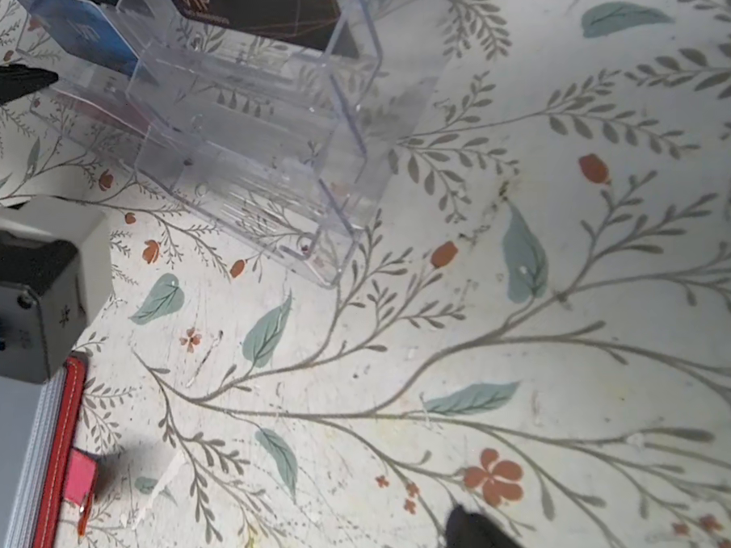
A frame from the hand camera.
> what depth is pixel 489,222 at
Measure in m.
0.210 m
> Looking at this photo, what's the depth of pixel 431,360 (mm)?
208 mm
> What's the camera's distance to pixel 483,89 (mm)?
218 mm
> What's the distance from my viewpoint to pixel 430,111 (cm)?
22.3 cm
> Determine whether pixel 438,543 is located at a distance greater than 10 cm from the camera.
Yes
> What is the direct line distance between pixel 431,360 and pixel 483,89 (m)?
0.093 m
